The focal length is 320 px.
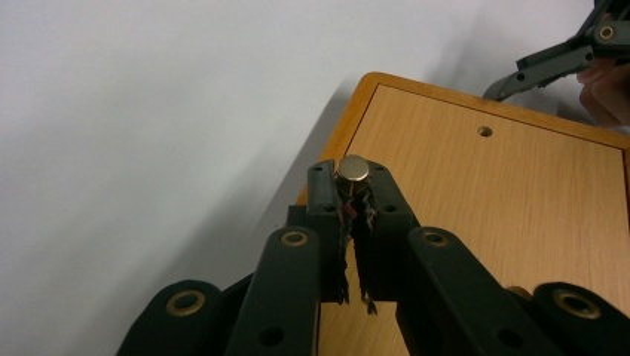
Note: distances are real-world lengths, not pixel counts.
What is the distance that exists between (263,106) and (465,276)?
0.122m

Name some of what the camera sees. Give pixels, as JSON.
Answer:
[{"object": "peg", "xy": [354, 169]}]

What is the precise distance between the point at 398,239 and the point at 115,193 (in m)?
0.102

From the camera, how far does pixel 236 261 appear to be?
12.2 centimetres

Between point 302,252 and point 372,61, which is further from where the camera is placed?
point 372,61

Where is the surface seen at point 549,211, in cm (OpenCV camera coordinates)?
(9.6, 1.4, 13.0)

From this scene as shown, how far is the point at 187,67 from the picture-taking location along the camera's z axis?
5.72 inches

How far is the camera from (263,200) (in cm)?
13.5

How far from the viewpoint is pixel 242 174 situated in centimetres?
13.6

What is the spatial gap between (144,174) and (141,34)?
6.7 cm

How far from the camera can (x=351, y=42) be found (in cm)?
19.1

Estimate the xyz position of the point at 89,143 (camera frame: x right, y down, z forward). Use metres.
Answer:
(-0.084, -0.013, 0.119)

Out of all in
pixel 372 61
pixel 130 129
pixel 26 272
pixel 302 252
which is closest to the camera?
pixel 302 252

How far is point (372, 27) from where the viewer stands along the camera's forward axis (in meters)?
0.203

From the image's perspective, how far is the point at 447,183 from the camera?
128 mm

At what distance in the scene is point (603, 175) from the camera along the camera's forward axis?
0.455 feet

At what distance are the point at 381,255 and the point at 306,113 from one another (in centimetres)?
10.2

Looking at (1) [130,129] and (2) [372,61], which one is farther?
(2) [372,61]
